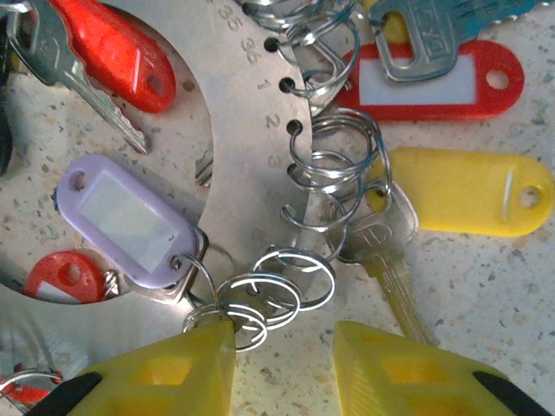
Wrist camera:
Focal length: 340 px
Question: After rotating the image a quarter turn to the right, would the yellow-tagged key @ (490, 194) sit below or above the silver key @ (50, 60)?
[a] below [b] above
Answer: [a] below

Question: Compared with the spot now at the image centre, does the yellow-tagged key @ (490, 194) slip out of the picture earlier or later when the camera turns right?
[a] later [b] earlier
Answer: [a] later

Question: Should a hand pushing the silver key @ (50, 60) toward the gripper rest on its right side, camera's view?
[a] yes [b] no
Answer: [b] no

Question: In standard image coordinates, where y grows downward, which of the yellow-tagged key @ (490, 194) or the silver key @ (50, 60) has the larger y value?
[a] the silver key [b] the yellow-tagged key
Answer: [b] the yellow-tagged key

